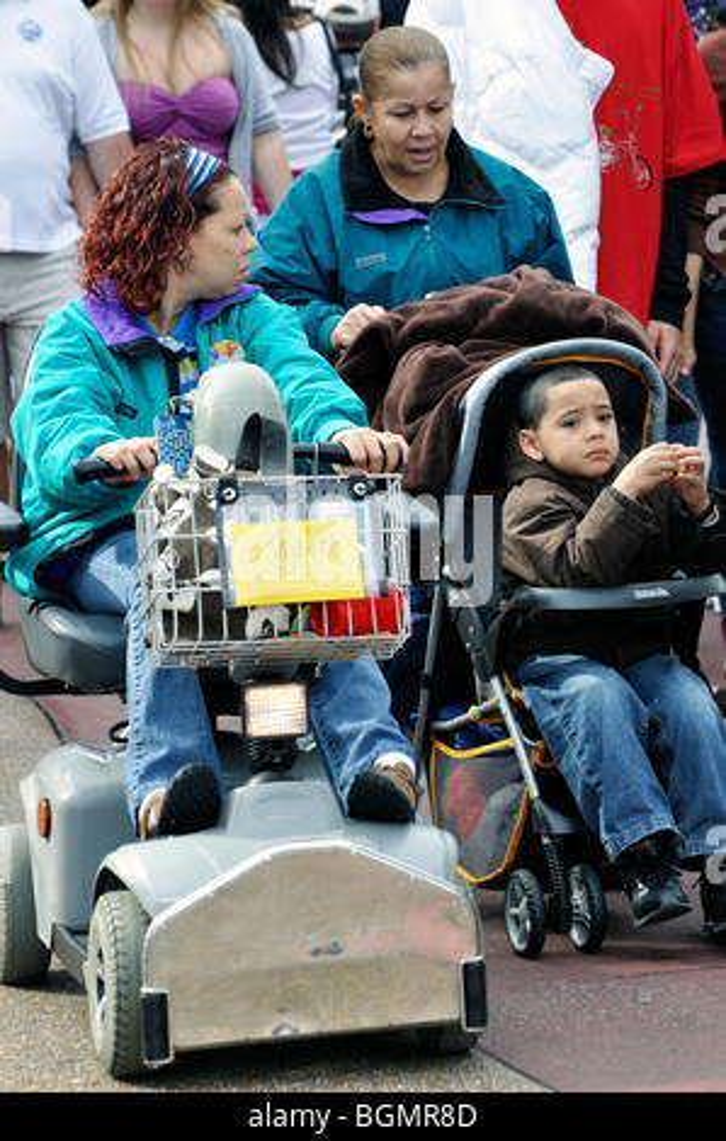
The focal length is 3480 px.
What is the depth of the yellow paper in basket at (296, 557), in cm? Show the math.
Edge pixels: (229, 566), (359, 557)
Actual span: about 20.9 cm
Span in pixels = sqrt((359 - 229)^2 + (566 - 557)^2) = 130 px
Distance = focal length * actual span / span in pixels = 3480 * 20.9 / 130 = 559.5 cm
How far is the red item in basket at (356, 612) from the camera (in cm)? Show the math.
Edge pixels: (308, 613), (404, 610)
Actual span: about 15.5 cm
Span in pixels = sqrt((404 - 308)^2 + (613 - 610)^2) = 96 px
Distance = focal length * actual span / span in pixels = 3480 * 15.5 / 96 = 561.9 cm
